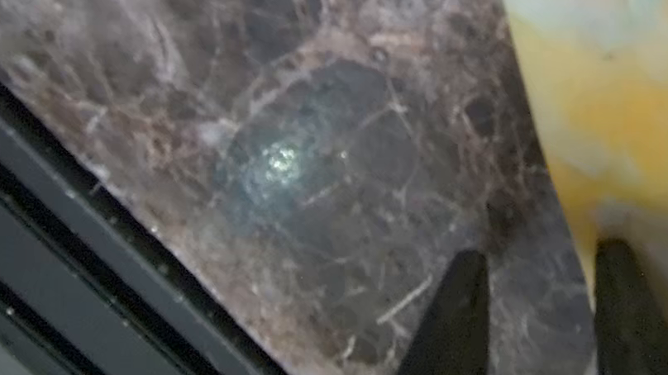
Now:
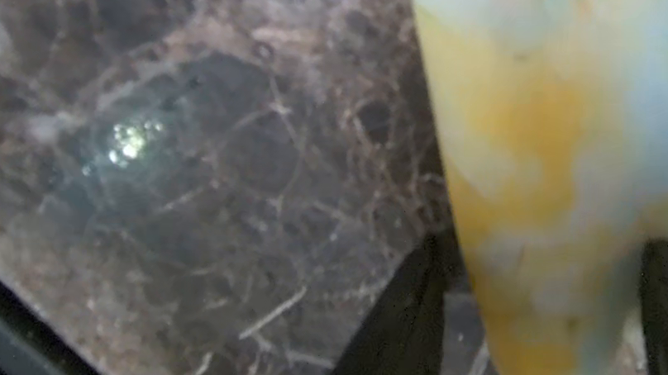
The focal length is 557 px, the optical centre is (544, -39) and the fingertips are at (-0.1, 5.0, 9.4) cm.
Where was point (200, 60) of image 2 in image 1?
[328, 67]
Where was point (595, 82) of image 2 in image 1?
out of view
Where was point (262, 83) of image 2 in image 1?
[380, 84]
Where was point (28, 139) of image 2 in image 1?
[199, 143]
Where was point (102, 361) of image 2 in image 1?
[267, 340]
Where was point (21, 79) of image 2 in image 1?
[191, 92]
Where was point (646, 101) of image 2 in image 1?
out of view
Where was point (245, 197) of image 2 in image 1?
[373, 191]
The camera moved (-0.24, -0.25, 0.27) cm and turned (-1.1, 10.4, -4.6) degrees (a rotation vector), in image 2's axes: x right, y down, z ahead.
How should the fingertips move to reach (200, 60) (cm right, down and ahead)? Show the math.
Match in image 1: (328, 67)
Lens distortion: small, but non-square pixels can throw off triangulation
Depth by eye ~ 8.2 cm
Right of the camera = (x - centre x) * depth / focal length = (200 - 544) * 8.2 / 557 = -5.1 cm
Down from the camera = (y - centre y) * depth / focal length = (60 - (-39)) * 8.2 / 557 = 1.5 cm
From the fingertips = (right, down, depth) - fingertips = (-5.1, 1.5, 8.2) - (-0.1, 5.0, 9.4) = (-5.0, -3.5, -1.2) cm
Would the fingertips close on that exact spot? no
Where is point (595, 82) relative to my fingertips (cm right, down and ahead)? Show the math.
Match in image 1: out of view, so can't triangulate
Depth by eye ~ 8.0 cm
Right of the camera = (x - centre x) * depth / focal length = (595 - 544) * 8.0 / 557 = 0.7 cm
Down from the camera = (y - centre y) * depth / focal length = (82 - (-39)) * 8.0 / 557 = 1.7 cm
From the fingertips = (right, down, depth) - fingertips = (0.7, 1.7, 8.0) - (-0.1, 5.0, 9.4) = (0.8, -3.3, -1.4) cm
Would the fingertips close on that exact spot? no
